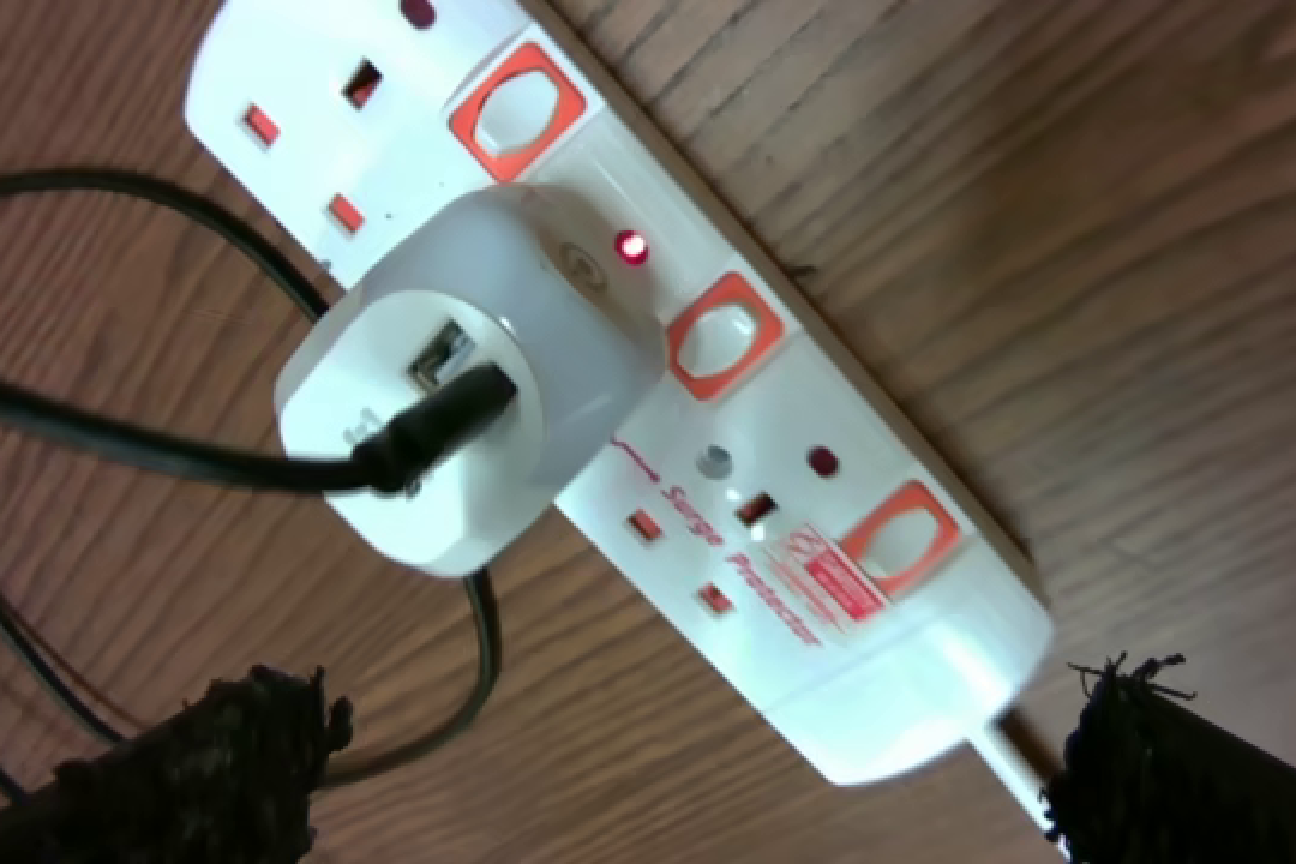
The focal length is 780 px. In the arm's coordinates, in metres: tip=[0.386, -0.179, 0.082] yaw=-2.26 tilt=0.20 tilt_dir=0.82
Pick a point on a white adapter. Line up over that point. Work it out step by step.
White adapter: pixel (502, 286)
Going straight down, the gripper lands at: (771, 473)
Offset right in the image ≈ -0.037 m
Offset up in the image ≈ 0.043 m
Image right, in the arm's axes = (cos(yaw), sin(yaw)) = (cos(-2.26), sin(-2.26)) = (-0.636, -0.772)
Image up, in the arm's axes = (-sin(yaw), cos(yaw)) = (0.772, -0.636)
Move = offset right × image right + offset up × image up = -0.037 × (-0.636, -0.772) + 0.043 × (0.772, -0.636) = (0.057, 0.001) m
Target = tip + move = (0.386, -0.179) + (0.057, 0.001) = (0.443, -0.178) m
Distance to move = √(0.057² + 0.001²) = 0.057 m
Lined up before the move (within 0.02 m)? 0.057 ≥ 0.02, so no
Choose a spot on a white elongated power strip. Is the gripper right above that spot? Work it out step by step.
White elongated power strip: pixel (778, 512)
Going straight down, the gripper lands at: (771, 473)
Offset right in the image ≈ 0.001 m
Offset up in the image ≈ -0.008 m
Image right, in the arm's axes = (cos(yaw), sin(yaw)) = (cos(-2.26), sin(-2.26)) = (-0.636, -0.772)
Image up, in the arm's axes = (-sin(yaw), cos(yaw)) = (0.772, -0.636)
Move = offset right × image right + offset up × image up = 0.001 × (-0.636, -0.772) + (-0.008) × (0.772, -0.636) = (-0.007, 0.004) m
Target = tip + move = (0.386, -0.179) + (-0.007, 0.004) = (0.379, -0.175) m
Distance to move = √((-0.007)² + 0.004²) = 0.008 m
Lined up (within 0.02 m)? 0.008 < 0.02, so yes
